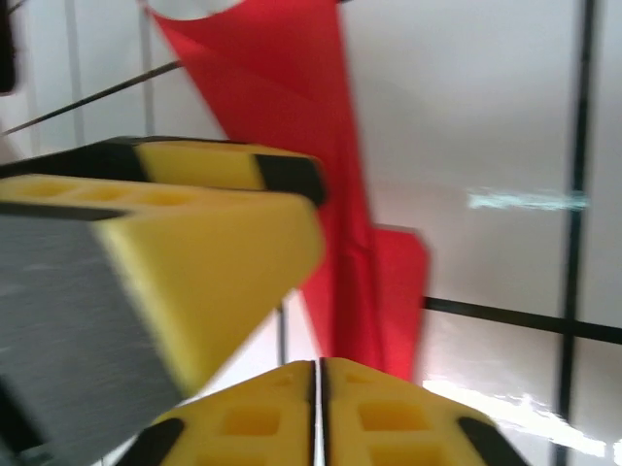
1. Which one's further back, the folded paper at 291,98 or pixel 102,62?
Pixel 102,62
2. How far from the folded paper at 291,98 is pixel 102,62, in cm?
16.9 centimeters
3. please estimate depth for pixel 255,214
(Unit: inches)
2.8 inches
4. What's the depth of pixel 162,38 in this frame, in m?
0.197 meters
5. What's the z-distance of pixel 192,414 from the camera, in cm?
6.5 centimeters
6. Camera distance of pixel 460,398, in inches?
4.6 inches
